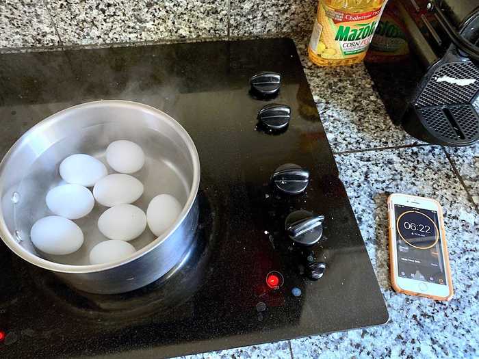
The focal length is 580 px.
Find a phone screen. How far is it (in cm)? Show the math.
Location: (419, 245)
Endpoints: (408, 206), (428, 282)
Span in the image = √((428 − 408)² + (282 − 206)²) = 79 px
Actual span ≈ 9.3 cm
Distance = focal length × actual span ÷ span in the image = 580 × 9.3 ÷ 79 = 68.3 cm
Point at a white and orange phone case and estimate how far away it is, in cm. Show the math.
Location: (394, 245)
Endpoints: (402, 195), (430, 297)
Span in the image = √((430 − 402)² + (297 − 195)²) = 106 px
Actual span ≈ 12.9 cm
Distance = focal length × actual span ÷ span in the image = 580 × 12.9 ÷ 106 = 70.6 cm
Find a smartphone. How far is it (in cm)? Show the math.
Location: (419, 247)
Endpoints: (408, 195), (430, 297)
Span in the image = √((430 − 408)² + (297 − 195)²) = 104 px
Actual span ≈ 12.5 cm
Distance = focal length × actual span ÷ span in the image = 580 × 12.5 ÷ 104 = 69.7 cm
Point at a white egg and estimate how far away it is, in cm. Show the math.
Location: (56, 235)
Endpoints: (30, 231), (83, 239)
Span in the image = √((83 − 30)² + (239 − 231)²) = 54 px
Actual span ≈ 6.3 cm
Distance = focal length × actual span ÷ span in the image = 580 × 6.3 ÷ 54 = 67.7 cm
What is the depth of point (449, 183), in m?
0.760
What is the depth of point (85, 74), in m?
0.861
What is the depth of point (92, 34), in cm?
87.7
